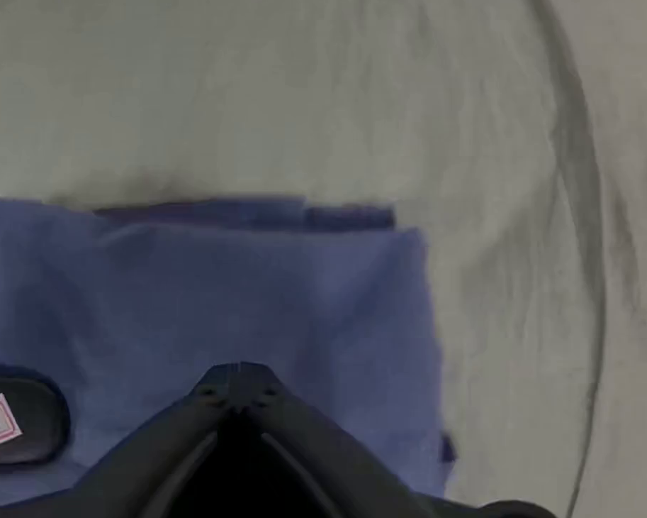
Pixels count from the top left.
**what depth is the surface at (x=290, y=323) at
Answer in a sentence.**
Seen from the camera, the surface at (x=290, y=323) lies at a depth of 0.162 m.

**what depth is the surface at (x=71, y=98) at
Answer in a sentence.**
Seen from the camera, the surface at (x=71, y=98) lies at a depth of 0.215 m.

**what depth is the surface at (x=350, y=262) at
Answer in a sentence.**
Seen from the camera, the surface at (x=350, y=262) lies at a depth of 0.166 m.

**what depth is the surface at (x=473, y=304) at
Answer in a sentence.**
Seen from the camera, the surface at (x=473, y=304) lies at a depth of 0.173 m.

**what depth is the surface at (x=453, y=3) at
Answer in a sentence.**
Seen from the camera, the surface at (x=453, y=3) lies at a depth of 0.228 m.

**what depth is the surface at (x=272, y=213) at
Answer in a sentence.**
Seen from the camera, the surface at (x=272, y=213) lies at a depth of 0.186 m.

